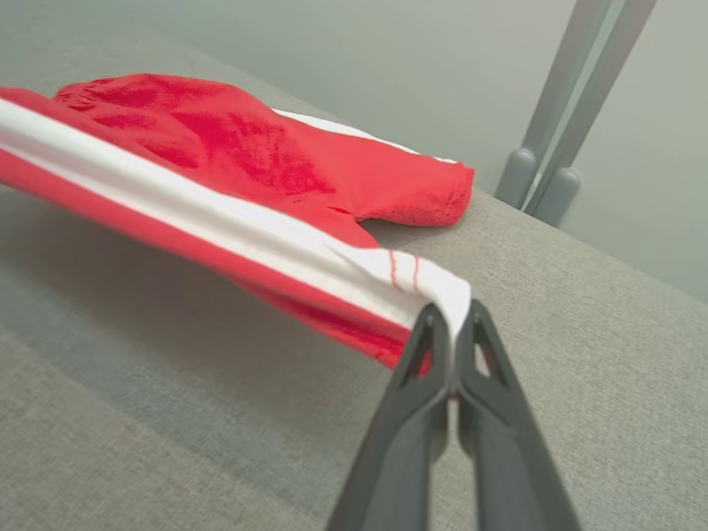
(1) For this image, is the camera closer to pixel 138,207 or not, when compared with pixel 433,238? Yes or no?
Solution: yes
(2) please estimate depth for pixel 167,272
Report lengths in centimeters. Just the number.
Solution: 32.3
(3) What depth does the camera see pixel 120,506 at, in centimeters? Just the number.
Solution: 24.1
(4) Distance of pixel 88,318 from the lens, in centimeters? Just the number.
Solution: 30.0
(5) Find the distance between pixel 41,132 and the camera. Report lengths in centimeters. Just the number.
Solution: 15.3
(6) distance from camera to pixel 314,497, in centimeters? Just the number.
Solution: 24.5
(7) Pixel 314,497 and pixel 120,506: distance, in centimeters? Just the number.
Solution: 8.8
